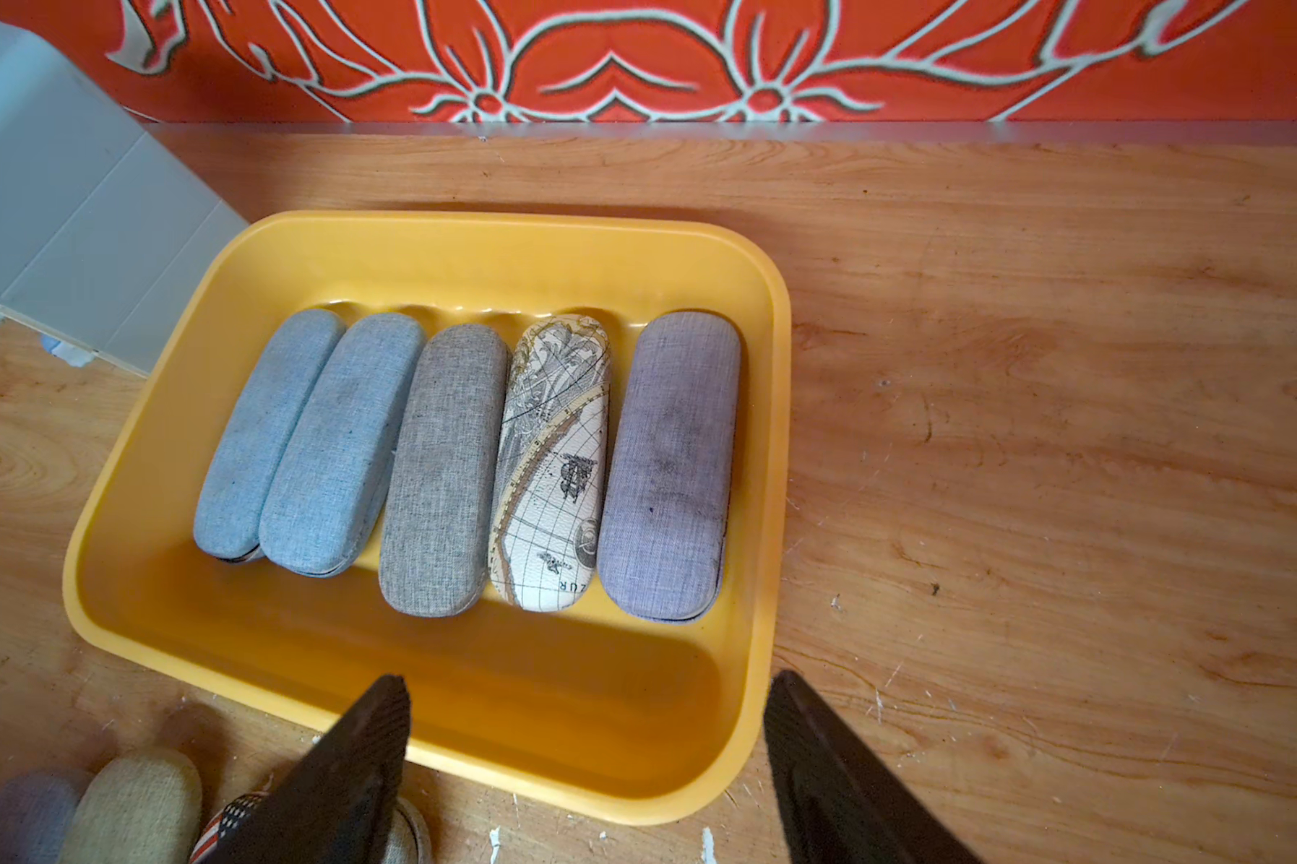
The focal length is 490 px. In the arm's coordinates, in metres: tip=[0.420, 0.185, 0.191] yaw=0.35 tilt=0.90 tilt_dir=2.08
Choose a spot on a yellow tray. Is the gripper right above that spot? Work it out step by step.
Yellow tray: at (591, 709)
Where the gripper would land: (659, 676)
Error right in the image ≈ -0.035 m
Error up in the image ≈ -0.014 m
Image right, in the arm's axes = (cos(yaw), sin(yaw)) = (cos(0.35), sin(0.35)) = (0.939, 0.343)
Image up, in the arm's axes = (-sin(yaw), cos(yaw)) = (-0.343, 0.939)
Move = error right × image right + error up × image up = -0.035 × (0.939, 0.343) + (-0.014) × (-0.343, 0.939) = (-0.028, -0.025) m
New position = tip + move = (0.420, 0.185) + (-0.028, -0.025) = (0.392, 0.160) m
Length of the move = √((-0.028)² + (-0.025)²) = 0.038 m
Lined up (within 0.02 m)? 0.038 ≥ 0.02, so no
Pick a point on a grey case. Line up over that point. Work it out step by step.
Grey case: at (673, 453)
Where the gripper would land: (659, 676)
Error right in the image ≈ 0.015 m
Error up in the image ≈ 0.097 m
Image right, in the arm's axes = (cos(yaw), sin(yaw)) = (cos(0.35), sin(0.35)) = (0.939, 0.343)
Image up, in the arm's axes = (-sin(yaw), cos(yaw)) = (-0.343, 0.939)
Move = error right × image right + error up × image up = 0.015 × (0.939, 0.343) + 0.097 × (-0.343, 0.939) = (-0.019, 0.096) m
New position = tip + move = (0.420, 0.185) + (-0.019, 0.096) = (0.401, 0.281) m
Length of the move = √((-0.019)² + 0.096²) = 0.098 m
Lined up already (within 0.02 m)? 0.098 ≥ 0.02, so no
